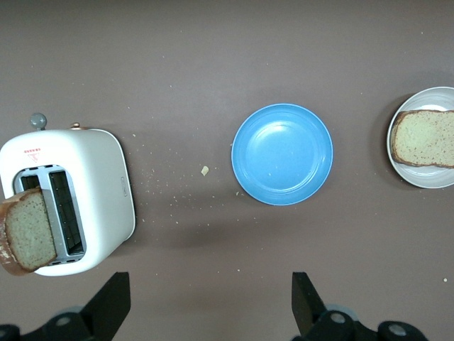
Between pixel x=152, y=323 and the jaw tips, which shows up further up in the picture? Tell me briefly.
In the picture, the jaw tips appear further up.
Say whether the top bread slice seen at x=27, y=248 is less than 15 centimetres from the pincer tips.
No.
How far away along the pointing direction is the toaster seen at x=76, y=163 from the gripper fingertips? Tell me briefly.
Close to 23.7 centimetres.
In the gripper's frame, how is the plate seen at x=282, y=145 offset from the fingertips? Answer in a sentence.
The gripper should go 11.5 centimetres right, 8.4 centimetres up and 39.0 centimetres forward.
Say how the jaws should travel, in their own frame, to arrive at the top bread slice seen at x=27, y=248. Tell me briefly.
It's 25.8 centimetres left, 5.4 centimetres down and 19.2 centimetres forward.
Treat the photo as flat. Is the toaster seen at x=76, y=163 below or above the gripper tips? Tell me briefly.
The toaster seen at x=76, y=163 appears above the gripper tips in the photo.
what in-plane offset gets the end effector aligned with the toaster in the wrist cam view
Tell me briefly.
21.2 centimetres left and 5.6 centimetres up, roughly.
